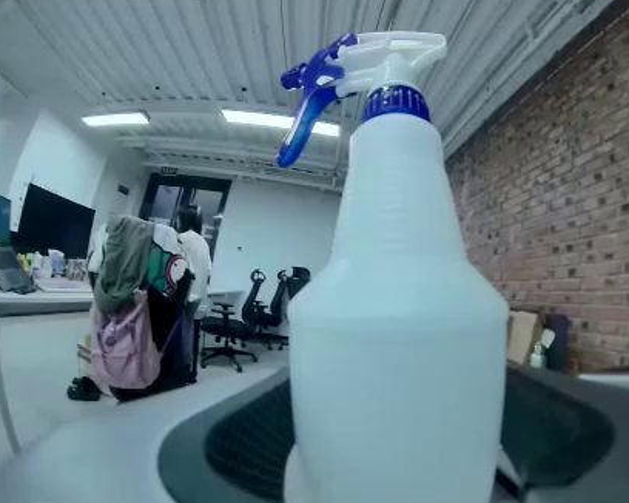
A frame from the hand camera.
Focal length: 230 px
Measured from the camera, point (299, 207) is 3.67m away.
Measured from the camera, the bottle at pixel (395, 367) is 0.05m away.
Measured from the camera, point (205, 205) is 3.73m away.
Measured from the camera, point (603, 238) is 0.44m away.
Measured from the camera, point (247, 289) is 3.55m away.
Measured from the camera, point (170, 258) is 0.97m away.
